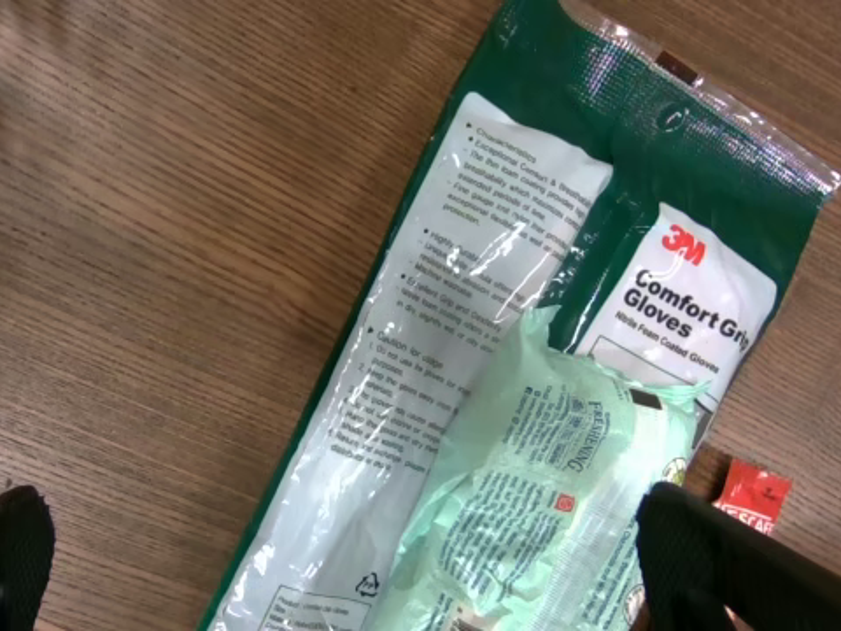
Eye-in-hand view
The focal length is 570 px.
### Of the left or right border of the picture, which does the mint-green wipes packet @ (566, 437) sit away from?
left

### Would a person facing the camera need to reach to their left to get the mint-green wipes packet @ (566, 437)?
yes

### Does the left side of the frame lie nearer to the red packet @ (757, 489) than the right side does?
no

